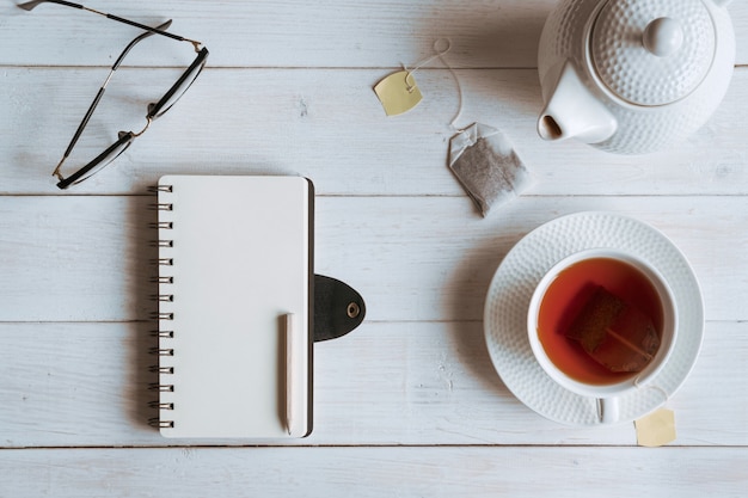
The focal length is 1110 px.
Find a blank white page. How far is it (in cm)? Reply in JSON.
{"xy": [233, 305], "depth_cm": 75.4}
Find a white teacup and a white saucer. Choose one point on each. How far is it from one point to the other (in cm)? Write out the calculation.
White teacup: pixel (626, 381), depth ≈ 71.6 cm
White saucer: pixel (537, 266), depth ≈ 73.9 cm
Offset in the image plane ≈ 9.2 cm
Depth offset = 73.9 - 71.6 = 2.3 cm
Total distance = sqrt(offset in the image plane^2 + depth offset^2) = sqrt(9.2^2 + 2.3^2) = 9.5 cm
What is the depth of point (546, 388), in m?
0.74
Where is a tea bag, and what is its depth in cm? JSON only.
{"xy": [614, 333], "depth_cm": 73.0}
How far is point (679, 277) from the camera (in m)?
0.74
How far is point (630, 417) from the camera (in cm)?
73.7
